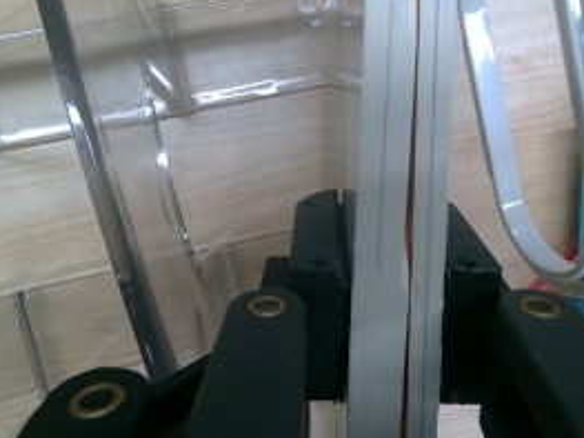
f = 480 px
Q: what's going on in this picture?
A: a black gripper is around a pale, flat upright item with a narrow gap down it, next to a clear plastic holder on a light wood-grain surface.
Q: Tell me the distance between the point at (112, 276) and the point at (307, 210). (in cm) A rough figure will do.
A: 12
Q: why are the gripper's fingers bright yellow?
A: they're not yellow, the gripper's fingers are black.
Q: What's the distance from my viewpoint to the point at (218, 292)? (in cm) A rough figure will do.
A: 20
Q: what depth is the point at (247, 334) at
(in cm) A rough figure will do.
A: 7
